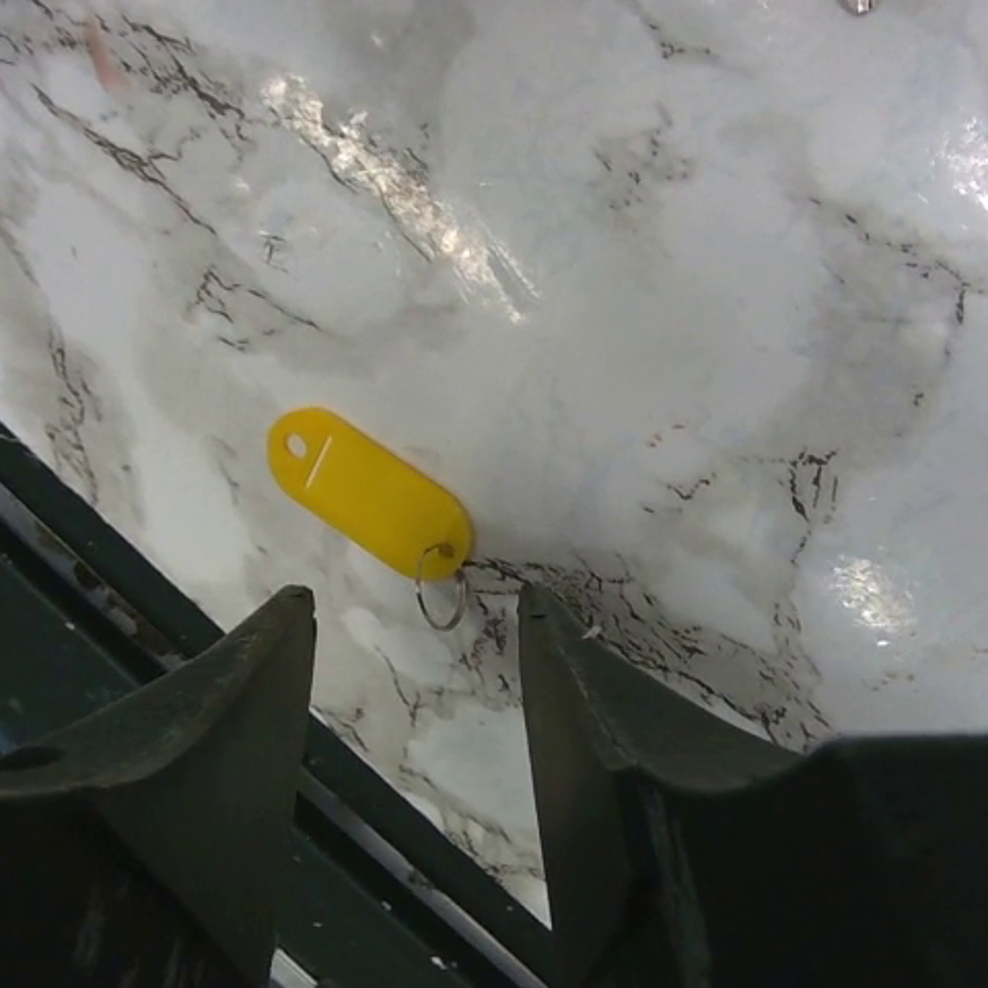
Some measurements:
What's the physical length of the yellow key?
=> 4.9 centimeters
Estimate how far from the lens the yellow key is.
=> 17.1 centimeters
